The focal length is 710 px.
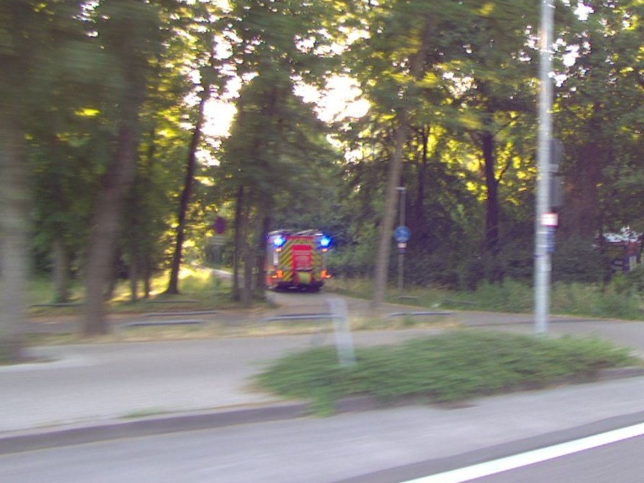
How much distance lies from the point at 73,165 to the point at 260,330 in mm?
14797

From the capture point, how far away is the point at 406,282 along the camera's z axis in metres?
35.3

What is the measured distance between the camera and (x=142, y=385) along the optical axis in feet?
27.4

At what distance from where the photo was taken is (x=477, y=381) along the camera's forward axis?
868 cm

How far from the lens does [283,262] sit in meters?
36.7

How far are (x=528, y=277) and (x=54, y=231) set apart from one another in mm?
15809

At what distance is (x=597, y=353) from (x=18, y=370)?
7745mm

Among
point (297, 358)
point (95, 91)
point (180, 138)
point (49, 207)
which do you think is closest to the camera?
point (297, 358)

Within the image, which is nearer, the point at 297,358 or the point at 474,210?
the point at 297,358

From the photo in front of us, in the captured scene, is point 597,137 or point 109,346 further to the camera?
point 597,137

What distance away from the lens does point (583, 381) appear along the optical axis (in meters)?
9.53

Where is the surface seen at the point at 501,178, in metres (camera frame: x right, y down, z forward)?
(8.61, -2.92, 33.18)

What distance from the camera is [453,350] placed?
9.14 metres

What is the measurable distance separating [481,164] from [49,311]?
19906 millimetres

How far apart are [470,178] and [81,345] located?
92.8 feet

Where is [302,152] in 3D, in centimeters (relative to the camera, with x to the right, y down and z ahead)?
(-65, -308, 2616)

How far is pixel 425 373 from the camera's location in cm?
864

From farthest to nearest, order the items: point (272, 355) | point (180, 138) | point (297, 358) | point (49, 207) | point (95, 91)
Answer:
point (180, 138) → point (49, 207) → point (272, 355) → point (95, 91) → point (297, 358)

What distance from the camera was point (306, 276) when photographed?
36279 millimetres

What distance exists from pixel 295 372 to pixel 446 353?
2052 mm

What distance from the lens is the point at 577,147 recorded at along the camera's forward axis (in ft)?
80.3

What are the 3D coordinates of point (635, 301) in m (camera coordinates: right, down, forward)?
(8.65, 1.58, 18.60)

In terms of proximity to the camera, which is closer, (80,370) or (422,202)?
(80,370)
